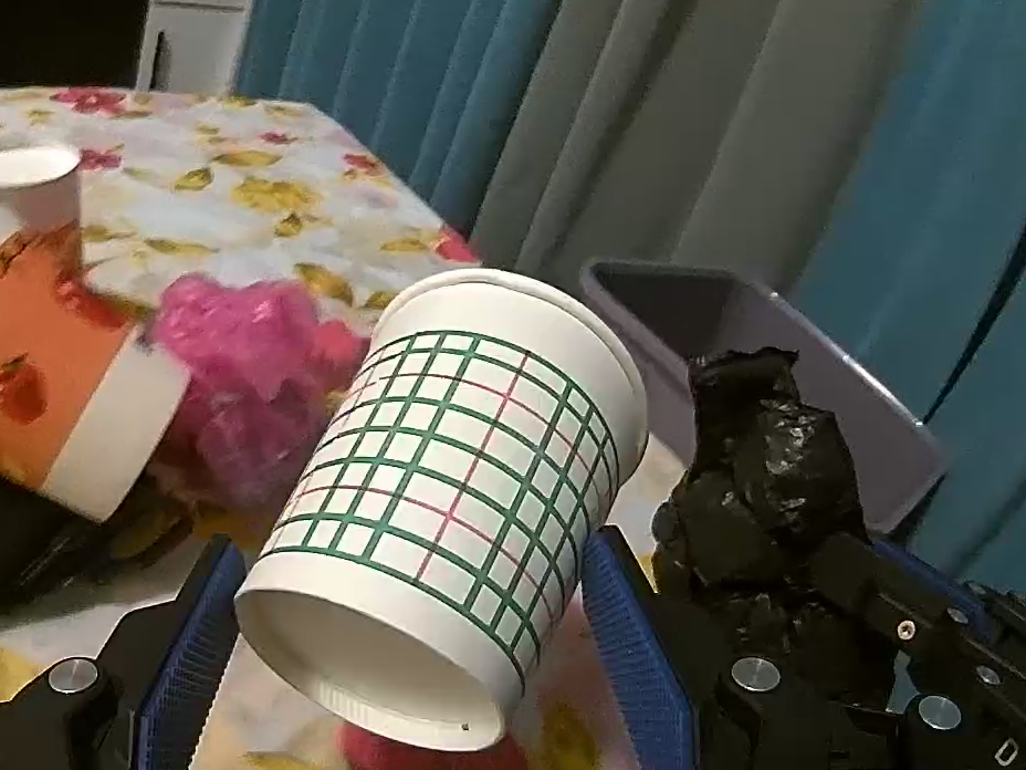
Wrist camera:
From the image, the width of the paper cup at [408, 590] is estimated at 50 mm.
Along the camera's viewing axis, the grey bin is 477 mm out.
